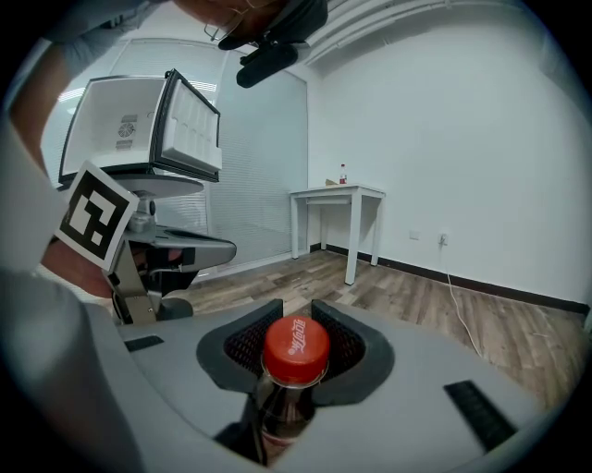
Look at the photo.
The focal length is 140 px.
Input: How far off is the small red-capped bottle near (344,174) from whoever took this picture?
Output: ~119.0 cm
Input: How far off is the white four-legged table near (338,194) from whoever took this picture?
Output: ~101.3 cm
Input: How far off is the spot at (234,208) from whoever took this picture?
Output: ~116.5 cm
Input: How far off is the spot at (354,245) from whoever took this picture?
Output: ~94.4 cm
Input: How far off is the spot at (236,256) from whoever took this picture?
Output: ~123.0 cm
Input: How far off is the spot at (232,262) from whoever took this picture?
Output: ~121.0 cm
